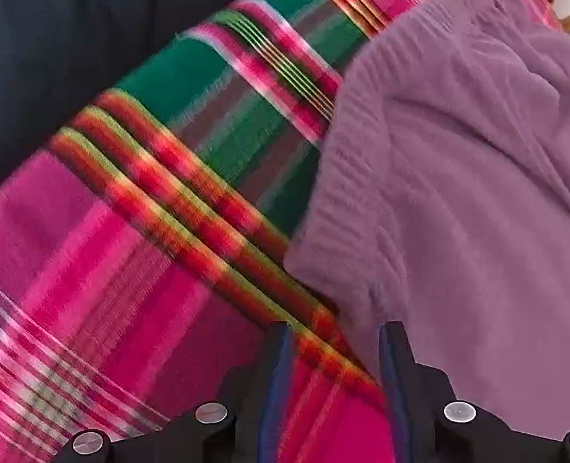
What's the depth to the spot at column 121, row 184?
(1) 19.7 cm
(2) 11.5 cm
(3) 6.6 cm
2
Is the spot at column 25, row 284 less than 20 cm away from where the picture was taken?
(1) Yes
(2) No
1
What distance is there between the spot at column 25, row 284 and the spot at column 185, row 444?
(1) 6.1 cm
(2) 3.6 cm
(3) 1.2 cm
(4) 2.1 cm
1
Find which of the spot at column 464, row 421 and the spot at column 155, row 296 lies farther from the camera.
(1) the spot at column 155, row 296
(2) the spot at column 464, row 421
1
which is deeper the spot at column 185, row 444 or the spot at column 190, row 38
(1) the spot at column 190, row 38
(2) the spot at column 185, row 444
1
